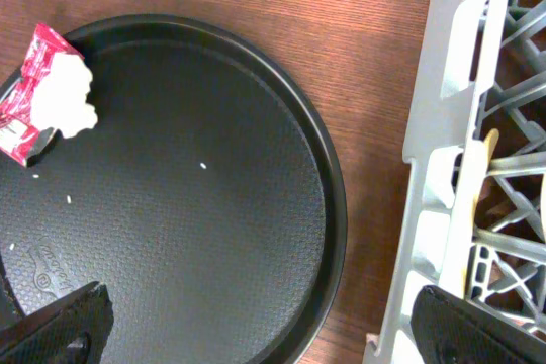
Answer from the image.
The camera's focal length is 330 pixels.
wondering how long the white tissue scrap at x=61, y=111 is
Probably 69 millimeters.

